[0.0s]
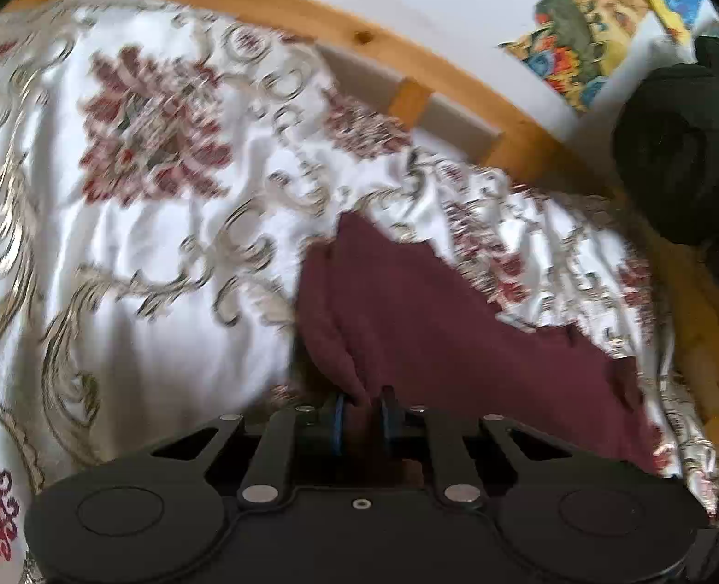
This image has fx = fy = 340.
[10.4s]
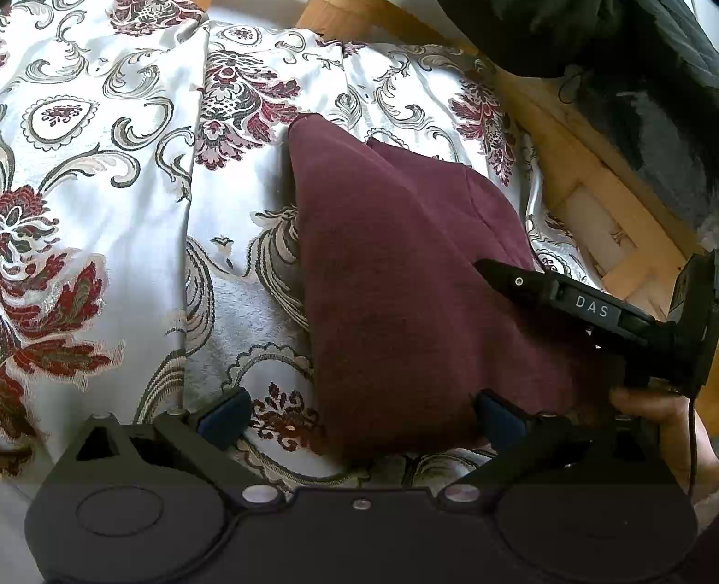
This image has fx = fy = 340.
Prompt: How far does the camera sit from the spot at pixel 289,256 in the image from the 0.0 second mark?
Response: 24.1 cm.

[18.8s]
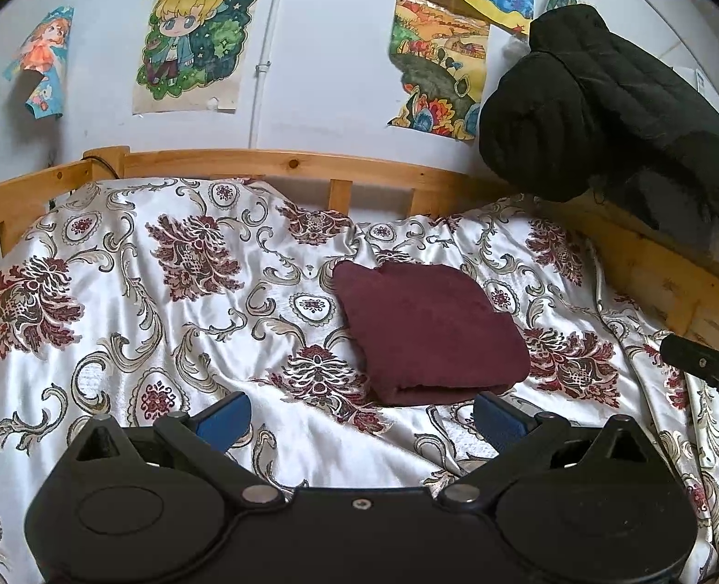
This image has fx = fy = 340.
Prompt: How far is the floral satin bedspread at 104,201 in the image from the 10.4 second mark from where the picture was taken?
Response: 16.1 cm.

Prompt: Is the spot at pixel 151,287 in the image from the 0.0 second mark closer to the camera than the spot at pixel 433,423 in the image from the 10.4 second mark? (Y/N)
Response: N.

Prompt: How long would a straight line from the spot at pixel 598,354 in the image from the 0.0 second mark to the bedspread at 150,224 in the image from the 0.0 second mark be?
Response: 47.1 cm.

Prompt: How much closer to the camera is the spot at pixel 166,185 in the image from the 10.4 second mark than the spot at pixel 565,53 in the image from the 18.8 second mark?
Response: 29.4 cm.

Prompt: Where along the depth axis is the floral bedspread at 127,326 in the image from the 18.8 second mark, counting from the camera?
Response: 31.6 cm.

